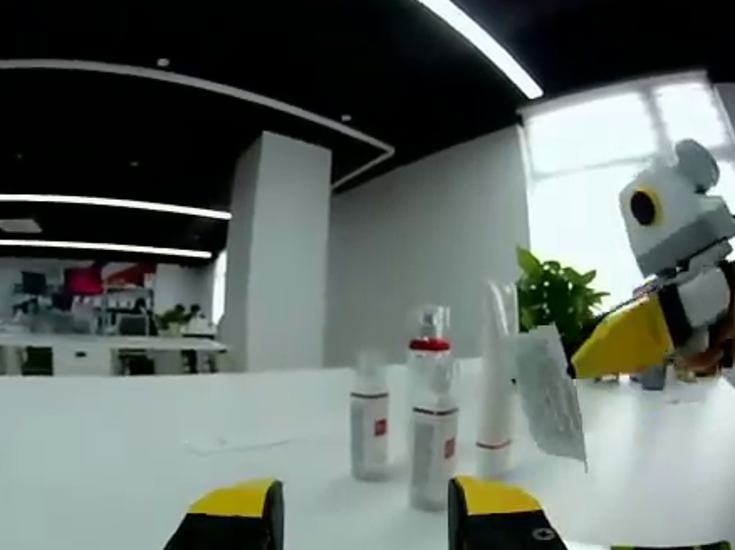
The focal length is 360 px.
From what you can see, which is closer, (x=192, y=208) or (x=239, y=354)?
(x=239, y=354)

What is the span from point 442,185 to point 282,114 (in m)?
1.544

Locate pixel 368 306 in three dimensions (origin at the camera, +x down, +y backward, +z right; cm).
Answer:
(31.9, -365.4, 0.9)

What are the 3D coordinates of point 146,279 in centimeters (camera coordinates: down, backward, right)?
(-2.6, -443.7, -317.3)

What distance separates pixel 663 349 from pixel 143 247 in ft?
18.275

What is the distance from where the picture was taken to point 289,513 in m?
0.220

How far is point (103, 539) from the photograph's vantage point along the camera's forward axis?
13.2cm

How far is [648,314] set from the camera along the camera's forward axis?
110 mm

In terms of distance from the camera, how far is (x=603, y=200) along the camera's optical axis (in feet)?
6.503

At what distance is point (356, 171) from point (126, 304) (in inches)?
130.50

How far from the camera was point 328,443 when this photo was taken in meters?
0.399

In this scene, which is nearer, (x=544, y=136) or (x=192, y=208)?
(x=544, y=136)

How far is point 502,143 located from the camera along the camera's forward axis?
263.7 cm

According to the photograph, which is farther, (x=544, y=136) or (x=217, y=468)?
(x=544, y=136)

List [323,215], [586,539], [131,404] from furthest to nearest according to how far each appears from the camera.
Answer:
[323,215], [131,404], [586,539]

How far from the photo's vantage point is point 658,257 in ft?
0.575

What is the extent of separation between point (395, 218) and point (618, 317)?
11.412 feet

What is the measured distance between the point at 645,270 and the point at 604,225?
226.8 centimetres

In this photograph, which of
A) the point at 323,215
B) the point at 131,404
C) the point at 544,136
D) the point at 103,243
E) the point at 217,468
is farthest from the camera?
the point at 103,243

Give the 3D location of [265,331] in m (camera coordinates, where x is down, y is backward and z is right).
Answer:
(0.433, -2.701, -0.800)

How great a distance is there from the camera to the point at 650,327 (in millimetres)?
109

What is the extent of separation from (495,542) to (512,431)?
0.278 meters

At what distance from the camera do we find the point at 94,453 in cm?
26.2
